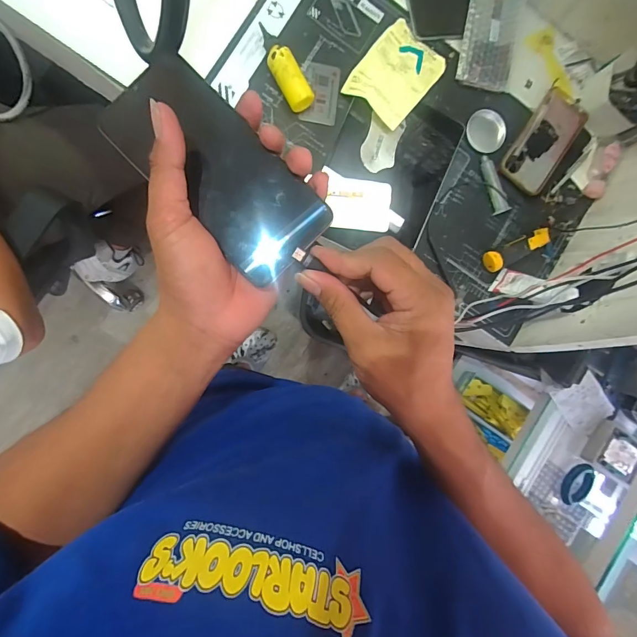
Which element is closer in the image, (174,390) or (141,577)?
(141,577)

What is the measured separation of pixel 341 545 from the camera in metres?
0.181

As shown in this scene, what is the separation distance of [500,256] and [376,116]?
0.277 m

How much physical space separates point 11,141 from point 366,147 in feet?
1.945

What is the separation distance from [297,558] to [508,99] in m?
0.716

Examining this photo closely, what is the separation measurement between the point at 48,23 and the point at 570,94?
2.910ft

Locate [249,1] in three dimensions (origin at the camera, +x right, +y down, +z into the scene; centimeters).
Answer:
(-10.1, -46.0, 56.6)

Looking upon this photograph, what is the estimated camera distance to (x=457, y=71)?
594 millimetres

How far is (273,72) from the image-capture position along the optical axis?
53.8 centimetres

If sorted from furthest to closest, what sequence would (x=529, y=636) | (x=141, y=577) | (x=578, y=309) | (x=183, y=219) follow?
(x=578, y=309) > (x=183, y=219) > (x=529, y=636) > (x=141, y=577)

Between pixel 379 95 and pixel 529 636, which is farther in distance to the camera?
pixel 379 95

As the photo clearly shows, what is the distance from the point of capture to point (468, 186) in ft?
2.020

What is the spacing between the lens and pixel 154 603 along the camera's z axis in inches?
5.56

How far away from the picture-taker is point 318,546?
0.568ft

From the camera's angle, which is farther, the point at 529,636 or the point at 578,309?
the point at 578,309

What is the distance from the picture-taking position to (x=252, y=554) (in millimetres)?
161

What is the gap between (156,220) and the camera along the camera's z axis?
23.2cm

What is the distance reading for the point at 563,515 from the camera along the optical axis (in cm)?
84.4

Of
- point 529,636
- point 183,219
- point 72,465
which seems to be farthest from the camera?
point 72,465

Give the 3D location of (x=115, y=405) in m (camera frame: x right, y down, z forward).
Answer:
(-0.138, 0.059, 0.264)

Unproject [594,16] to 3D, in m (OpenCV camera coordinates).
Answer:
(0.431, -0.471, 0.608)

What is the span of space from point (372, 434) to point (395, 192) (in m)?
0.392

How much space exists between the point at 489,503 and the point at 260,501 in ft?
0.612
